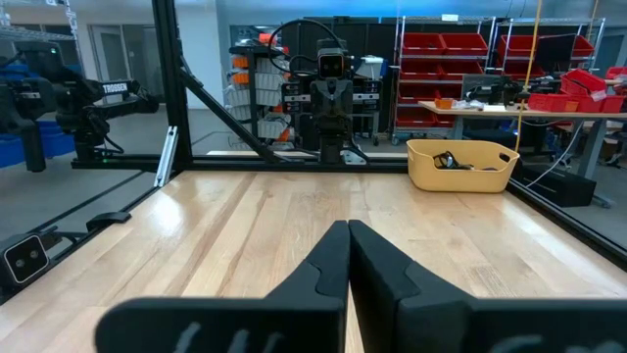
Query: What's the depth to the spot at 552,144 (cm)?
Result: About 353.8 centimeters.
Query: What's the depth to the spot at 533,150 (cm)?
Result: About 356.7 centimeters.
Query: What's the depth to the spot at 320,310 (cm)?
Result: About 3.5 centimeters.
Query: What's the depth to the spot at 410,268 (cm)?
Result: About 7.0 centimeters.
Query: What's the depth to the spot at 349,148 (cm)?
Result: About 79.1 centimeters.
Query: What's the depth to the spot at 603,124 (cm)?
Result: About 264.0 centimeters.
